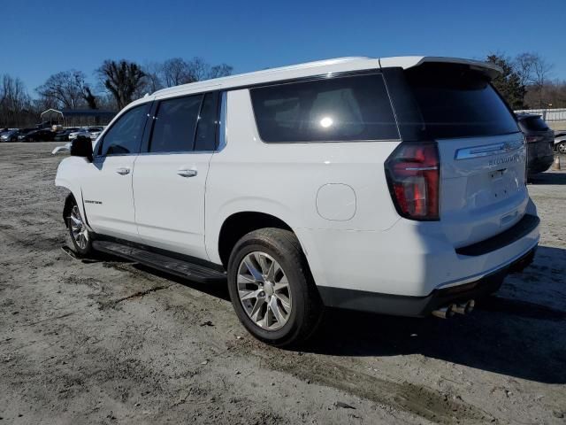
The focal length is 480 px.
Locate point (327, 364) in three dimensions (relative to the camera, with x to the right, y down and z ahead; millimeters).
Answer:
(301, 1021, 3250)

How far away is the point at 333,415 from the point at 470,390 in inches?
34.4

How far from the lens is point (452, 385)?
296 cm

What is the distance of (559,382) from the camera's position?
294 cm

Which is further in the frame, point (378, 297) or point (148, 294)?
point (148, 294)

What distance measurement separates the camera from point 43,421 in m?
2.69

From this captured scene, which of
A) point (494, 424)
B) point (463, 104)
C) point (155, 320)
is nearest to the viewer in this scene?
point (494, 424)

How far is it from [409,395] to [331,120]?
1.74 m

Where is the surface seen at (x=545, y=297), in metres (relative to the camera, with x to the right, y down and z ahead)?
(2.33, 0.75, 4.29)

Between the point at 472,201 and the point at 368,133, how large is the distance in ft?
2.52

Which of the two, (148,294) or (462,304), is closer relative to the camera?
(462,304)

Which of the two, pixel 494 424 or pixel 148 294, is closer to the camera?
pixel 494 424

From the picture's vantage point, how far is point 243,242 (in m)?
3.50

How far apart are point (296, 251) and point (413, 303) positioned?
2.70 ft

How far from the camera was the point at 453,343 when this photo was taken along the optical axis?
3.51 m

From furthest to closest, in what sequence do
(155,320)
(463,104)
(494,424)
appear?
(155,320) > (463,104) > (494,424)

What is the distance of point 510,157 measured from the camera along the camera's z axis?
3355 millimetres

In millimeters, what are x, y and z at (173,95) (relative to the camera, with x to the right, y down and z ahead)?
(-992, -1064, 4383)

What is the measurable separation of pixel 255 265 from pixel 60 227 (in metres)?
5.85

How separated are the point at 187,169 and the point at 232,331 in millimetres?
1343

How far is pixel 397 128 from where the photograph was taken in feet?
9.20

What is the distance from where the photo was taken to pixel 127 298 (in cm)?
456

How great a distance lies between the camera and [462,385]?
2955 millimetres
